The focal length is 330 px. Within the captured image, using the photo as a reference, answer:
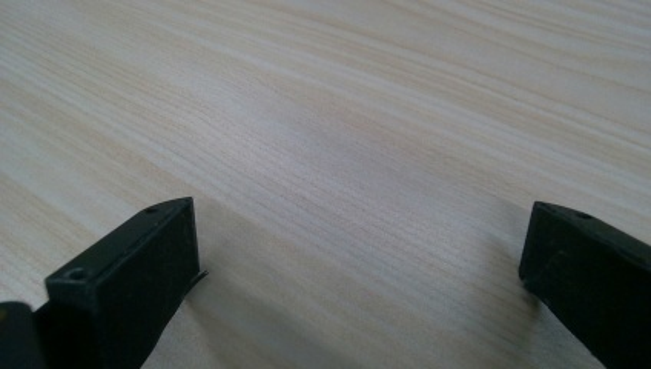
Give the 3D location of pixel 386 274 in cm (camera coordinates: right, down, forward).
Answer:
(1.7, 2.6, 9.6)

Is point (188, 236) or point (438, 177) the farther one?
point (438, 177)

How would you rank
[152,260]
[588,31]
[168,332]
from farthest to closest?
1. [588,31]
2. [168,332]
3. [152,260]

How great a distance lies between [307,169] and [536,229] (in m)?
0.066

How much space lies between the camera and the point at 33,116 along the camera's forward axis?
0.122 m

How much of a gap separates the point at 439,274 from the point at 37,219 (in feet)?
0.406

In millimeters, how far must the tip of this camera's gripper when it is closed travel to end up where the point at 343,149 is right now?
19

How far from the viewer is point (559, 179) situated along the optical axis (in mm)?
109

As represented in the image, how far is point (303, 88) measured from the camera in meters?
0.127

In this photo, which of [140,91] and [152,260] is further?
[140,91]

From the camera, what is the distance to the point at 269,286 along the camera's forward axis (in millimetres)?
94

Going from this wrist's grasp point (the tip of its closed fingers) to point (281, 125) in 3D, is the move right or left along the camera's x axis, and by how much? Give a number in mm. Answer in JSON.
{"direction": "left", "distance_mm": 24}

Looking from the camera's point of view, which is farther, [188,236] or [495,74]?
[495,74]

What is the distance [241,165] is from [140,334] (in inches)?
2.40

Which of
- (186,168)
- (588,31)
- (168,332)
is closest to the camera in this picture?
(168,332)

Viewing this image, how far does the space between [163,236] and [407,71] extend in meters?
0.105

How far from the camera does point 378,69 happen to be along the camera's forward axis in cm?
13.1

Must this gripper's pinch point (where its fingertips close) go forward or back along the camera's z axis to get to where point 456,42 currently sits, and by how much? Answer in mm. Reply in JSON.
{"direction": "forward", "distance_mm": 25}

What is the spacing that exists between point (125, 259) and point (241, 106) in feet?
0.254

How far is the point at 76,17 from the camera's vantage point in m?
0.146

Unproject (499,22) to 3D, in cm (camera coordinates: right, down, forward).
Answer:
(7.5, -7.0, 14.3)

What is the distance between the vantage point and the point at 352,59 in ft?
0.438

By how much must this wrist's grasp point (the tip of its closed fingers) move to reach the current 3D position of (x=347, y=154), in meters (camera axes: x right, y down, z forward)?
(-0.001, -0.017, 0.001)

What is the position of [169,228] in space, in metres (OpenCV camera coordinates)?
(-0.033, 0.009, 0.071)

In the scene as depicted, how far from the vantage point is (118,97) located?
0.125 metres

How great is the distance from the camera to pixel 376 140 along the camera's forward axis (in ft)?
0.380

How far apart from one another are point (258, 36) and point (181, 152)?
0.062 meters
